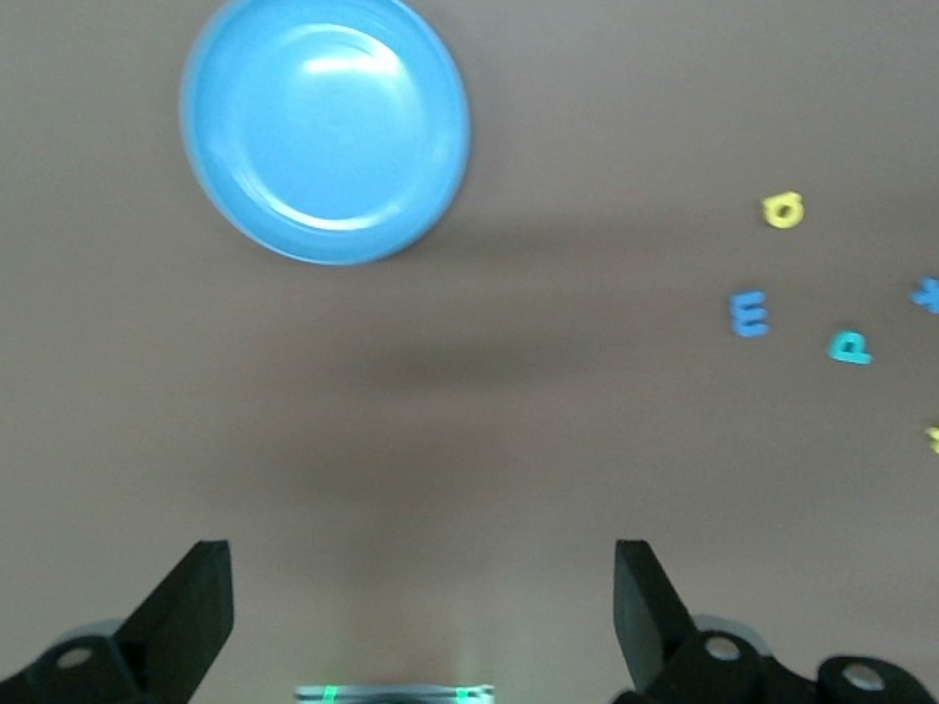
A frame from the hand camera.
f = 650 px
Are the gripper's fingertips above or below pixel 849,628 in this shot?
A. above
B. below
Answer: A. above
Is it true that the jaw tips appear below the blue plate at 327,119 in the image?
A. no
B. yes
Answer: B. yes
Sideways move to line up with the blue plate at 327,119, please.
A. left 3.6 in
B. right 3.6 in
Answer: A. left 3.6 in
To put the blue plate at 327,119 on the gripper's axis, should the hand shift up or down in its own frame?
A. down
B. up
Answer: B. up
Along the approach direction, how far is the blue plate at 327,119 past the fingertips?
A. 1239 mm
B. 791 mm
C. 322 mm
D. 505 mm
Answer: C. 322 mm
